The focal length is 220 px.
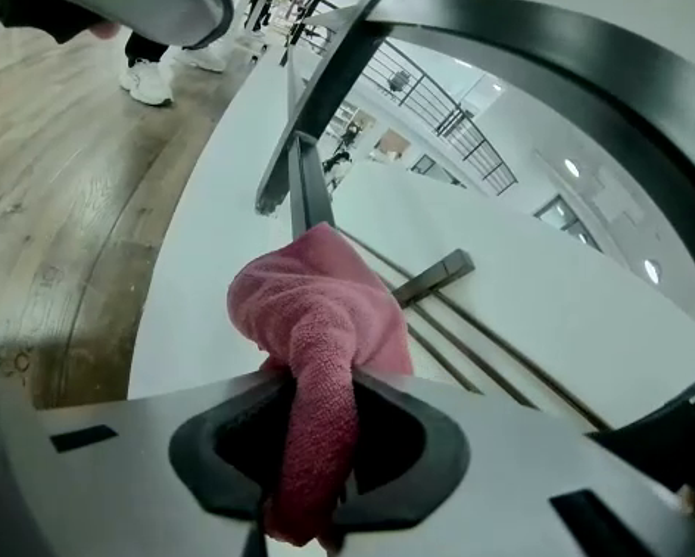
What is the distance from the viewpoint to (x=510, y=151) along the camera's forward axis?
242.63 inches

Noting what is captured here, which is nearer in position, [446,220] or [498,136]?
[446,220]

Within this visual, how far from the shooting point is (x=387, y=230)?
247.2 cm

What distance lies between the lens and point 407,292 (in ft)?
6.48

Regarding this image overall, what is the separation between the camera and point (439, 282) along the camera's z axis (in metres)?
1.76

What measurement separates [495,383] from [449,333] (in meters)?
0.49

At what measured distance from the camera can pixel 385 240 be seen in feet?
8.15

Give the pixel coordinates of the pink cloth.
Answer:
[315,324]

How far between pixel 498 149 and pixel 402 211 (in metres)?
6.77

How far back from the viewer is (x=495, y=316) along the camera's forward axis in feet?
4.72

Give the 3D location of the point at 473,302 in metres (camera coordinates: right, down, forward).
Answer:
(0.933, 0.189, 1.584)

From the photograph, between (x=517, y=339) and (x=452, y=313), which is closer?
(x=517, y=339)

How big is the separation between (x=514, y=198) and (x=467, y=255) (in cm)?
836.3

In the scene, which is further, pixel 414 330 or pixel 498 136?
pixel 498 136

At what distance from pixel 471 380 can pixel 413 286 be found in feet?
2.85

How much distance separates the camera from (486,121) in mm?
5170

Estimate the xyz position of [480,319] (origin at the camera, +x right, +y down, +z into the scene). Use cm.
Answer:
(95.4, 29.8, 151.2)

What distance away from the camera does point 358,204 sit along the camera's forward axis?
3.06m
